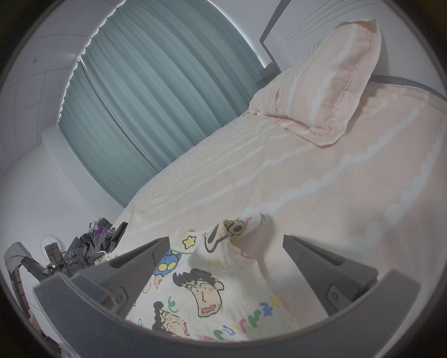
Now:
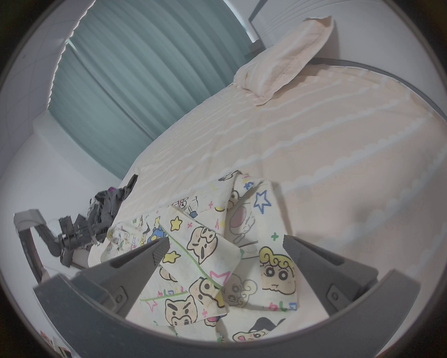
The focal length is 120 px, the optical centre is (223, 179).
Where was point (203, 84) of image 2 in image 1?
[213, 115]
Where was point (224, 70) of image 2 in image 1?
[235, 100]
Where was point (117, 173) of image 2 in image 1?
[121, 201]
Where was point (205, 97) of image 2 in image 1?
[215, 129]
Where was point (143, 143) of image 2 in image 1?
[148, 175]
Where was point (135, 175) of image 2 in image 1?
[125, 223]
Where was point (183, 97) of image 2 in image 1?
[191, 128]
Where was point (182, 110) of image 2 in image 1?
[190, 142]
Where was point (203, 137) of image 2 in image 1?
[212, 203]
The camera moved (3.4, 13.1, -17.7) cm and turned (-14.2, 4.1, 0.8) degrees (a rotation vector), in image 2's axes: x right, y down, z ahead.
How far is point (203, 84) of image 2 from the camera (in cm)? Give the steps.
Same point in image 1: (213, 115)
Lens distortion: too large to triangulate
Depth by eye ≈ 115.8 cm
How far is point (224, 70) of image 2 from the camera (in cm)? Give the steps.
Same point in image 1: (235, 100)
Lens distortion: too large to triangulate
Depth by eye ≈ 105.5 cm
